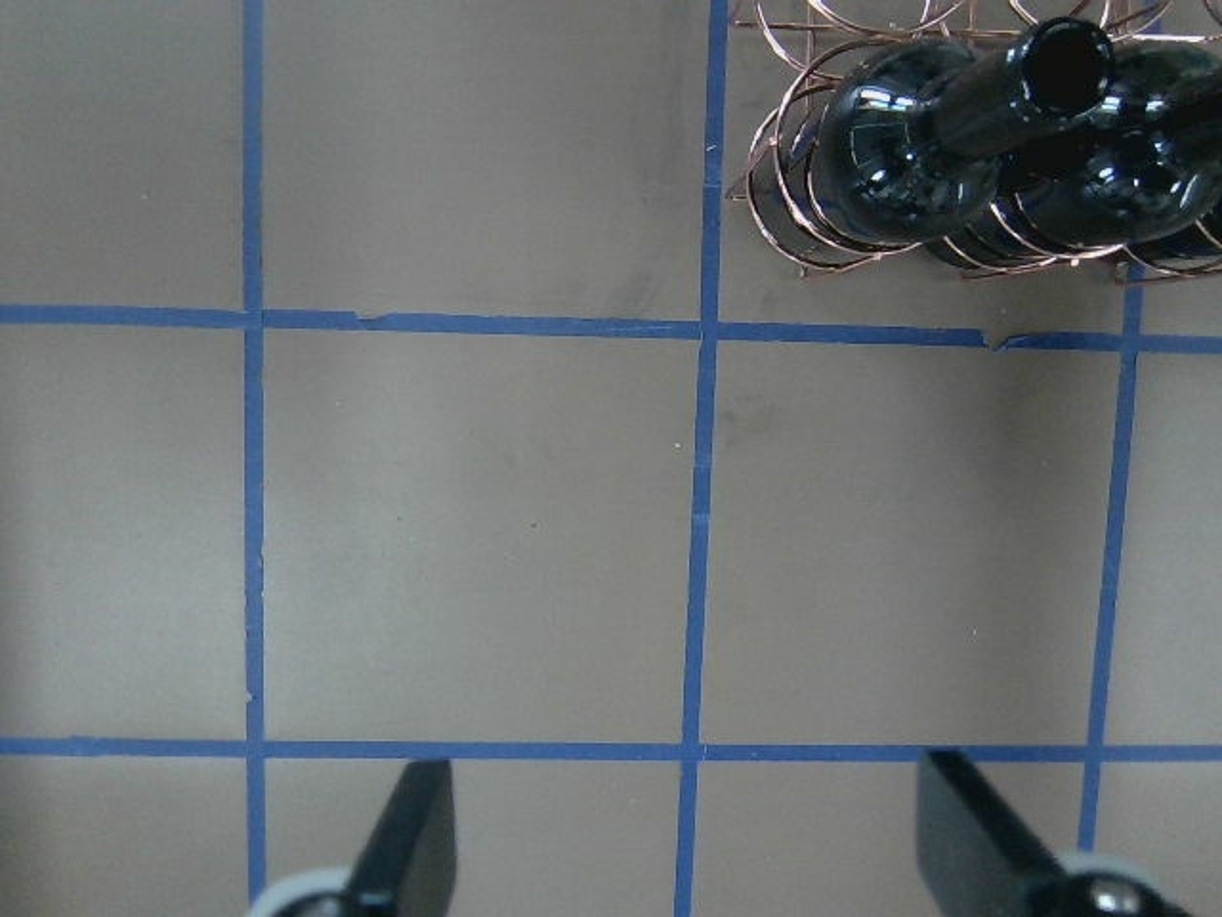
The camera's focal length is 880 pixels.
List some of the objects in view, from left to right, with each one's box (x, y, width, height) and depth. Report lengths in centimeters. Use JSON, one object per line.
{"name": "dark glass bottle", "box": [808, 17, 305, 228], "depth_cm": 29.6}
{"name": "dark glass bottle", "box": [930, 42, 292, 225], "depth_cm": 30.8}

